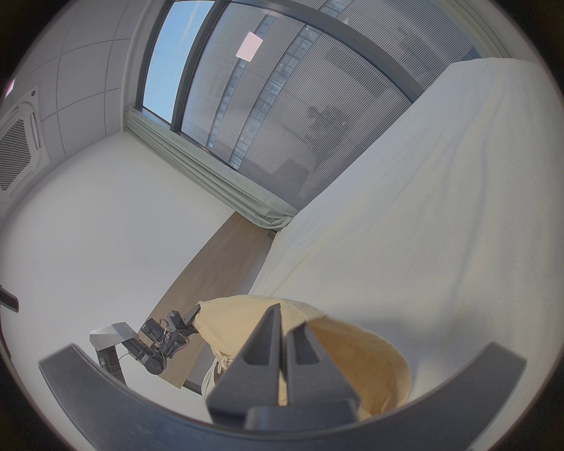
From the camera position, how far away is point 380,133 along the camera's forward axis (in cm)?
85.2

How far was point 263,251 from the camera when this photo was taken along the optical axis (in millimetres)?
1340

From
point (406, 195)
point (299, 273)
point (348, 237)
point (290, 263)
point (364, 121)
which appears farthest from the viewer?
point (364, 121)

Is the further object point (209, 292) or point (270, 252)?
point (270, 252)

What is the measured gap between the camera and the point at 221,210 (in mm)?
1410

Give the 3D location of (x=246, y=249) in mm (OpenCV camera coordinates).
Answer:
(-289, 195, 1278)

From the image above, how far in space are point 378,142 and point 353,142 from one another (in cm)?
29.5

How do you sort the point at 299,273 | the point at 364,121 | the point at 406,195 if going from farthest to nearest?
the point at 364,121 > the point at 299,273 > the point at 406,195

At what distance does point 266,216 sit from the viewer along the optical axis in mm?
1380

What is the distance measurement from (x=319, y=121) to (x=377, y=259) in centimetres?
105.3

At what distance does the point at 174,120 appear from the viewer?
3.850ft

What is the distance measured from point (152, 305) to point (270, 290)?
2.638 feet

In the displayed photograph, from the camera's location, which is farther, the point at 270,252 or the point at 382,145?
the point at 270,252

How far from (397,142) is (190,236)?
4.787ft

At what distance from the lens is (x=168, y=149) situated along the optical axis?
1223mm

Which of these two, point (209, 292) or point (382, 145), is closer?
point (382, 145)

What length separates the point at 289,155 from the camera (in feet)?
3.872

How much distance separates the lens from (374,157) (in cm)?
63.1

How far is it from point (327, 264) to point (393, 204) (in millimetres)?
270

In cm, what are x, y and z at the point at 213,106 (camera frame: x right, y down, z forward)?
(-60.0, -106.8, 107.2)

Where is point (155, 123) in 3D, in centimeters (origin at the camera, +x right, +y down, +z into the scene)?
(-131.0, -107.9, 110.8)

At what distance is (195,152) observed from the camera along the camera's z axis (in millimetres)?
1213

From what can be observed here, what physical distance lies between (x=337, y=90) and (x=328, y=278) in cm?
114.6
